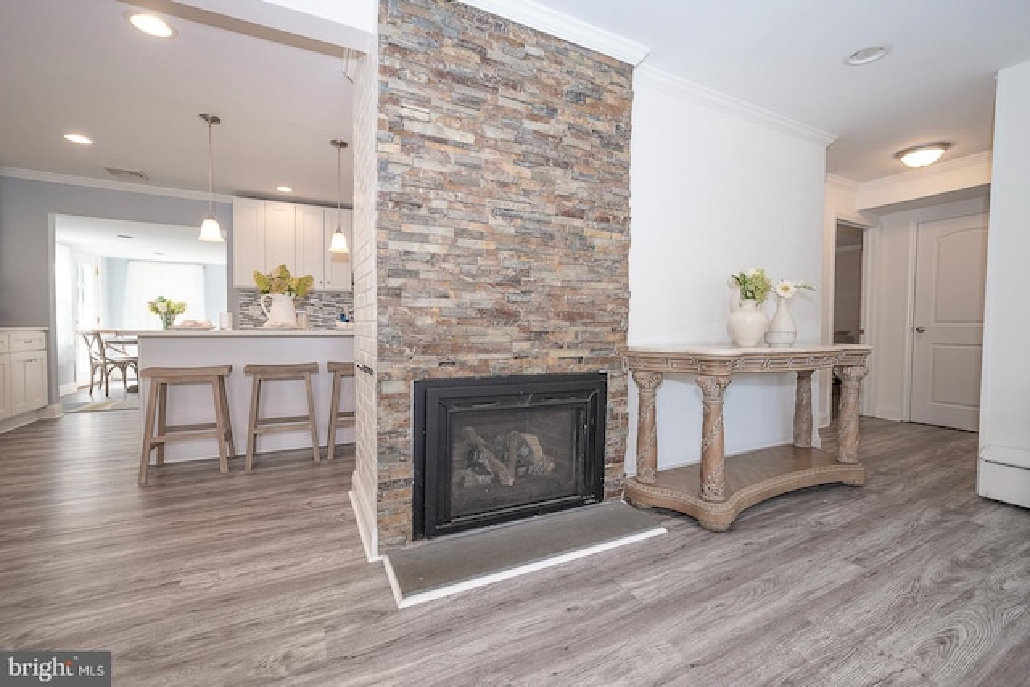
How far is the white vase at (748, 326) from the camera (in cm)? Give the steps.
Edge pixels: (748, 299), (748, 347)
Physical size: about 28.7 cm
Apparent size = 347 - 299 = 48 px
Focal length: about 440 px
Depth = focal length * physical size / apparent size = 440 * 28.7 / 48 = 263.1 cm
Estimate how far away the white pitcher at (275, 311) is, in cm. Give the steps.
Edge pixels: (260, 308), (295, 308)
Physical size: about 29.2 cm
Apparent size = 295 - 260 = 35 px
Depth = focal length * physical size / apparent size = 440 * 29.2 / 35 = 367.1 cm
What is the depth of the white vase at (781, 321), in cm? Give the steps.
Edge pixels: (787, 298), (774, 346)
Physical size: about 32.3 cm
Apparent size = sqrt((787 - 774)^2 + (346 - 298)^2) = 50 px
Depth = focal length * physical size / apparent size = 440 * 32.3 / 50 = 284.2 cm
